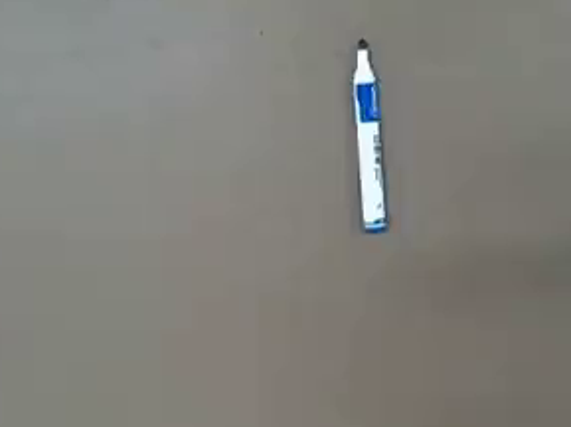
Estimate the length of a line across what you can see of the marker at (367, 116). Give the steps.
True size ≈ 13.5 cm
Endpoints: (363, 40), (374, 231)
Size in the image = sqrt((374 - 363)^2 + (231 - 40)^2) = 191 px
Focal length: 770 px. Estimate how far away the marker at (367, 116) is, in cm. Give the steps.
Depth = focal length * true size / size in the image = 770 * 13.5 / 191 = 54.4 cm
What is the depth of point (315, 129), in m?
0.553
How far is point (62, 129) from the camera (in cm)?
56.1
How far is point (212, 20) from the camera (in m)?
0.545
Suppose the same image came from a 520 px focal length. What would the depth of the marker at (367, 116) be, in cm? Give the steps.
Depth = focal length * true size / size in the image = 520 * 13.5 / 191 = 36.8 cm
